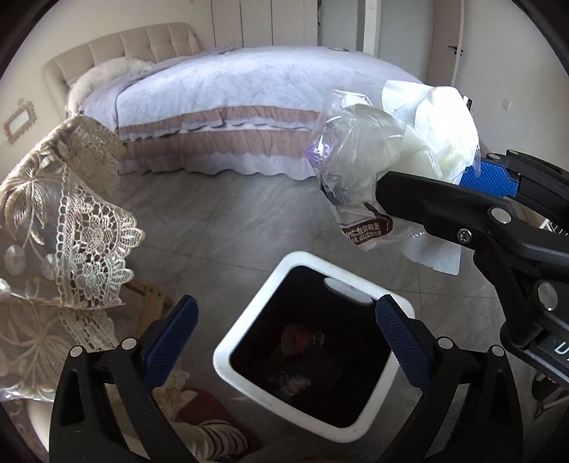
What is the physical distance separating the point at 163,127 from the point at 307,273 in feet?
2.857

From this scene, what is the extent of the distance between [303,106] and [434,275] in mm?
685

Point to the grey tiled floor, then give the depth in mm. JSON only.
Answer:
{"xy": [221, 221], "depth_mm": 753}

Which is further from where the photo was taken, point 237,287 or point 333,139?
point 237,287

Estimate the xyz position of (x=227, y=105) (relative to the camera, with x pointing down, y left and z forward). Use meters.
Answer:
(-0.463, 0.203, 0.641)

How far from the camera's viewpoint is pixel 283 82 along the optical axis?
1.807ft

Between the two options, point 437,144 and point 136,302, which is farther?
point 136,302

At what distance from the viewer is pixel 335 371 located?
398mm

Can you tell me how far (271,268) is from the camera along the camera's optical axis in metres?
0.634

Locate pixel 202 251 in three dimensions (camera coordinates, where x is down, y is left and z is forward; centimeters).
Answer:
(4.3, 26.9, 67.5)

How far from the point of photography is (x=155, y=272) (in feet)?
2.058

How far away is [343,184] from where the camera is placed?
0.276ft

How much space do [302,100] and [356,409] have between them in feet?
2.462

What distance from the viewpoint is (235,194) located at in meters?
0.838

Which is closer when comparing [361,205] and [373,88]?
[361,205]

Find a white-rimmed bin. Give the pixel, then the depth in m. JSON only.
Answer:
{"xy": [245, 321], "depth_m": 0.255}

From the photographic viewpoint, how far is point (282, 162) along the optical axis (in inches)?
31.51

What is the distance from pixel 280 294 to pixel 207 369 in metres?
0.342

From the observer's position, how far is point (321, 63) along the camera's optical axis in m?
0.506
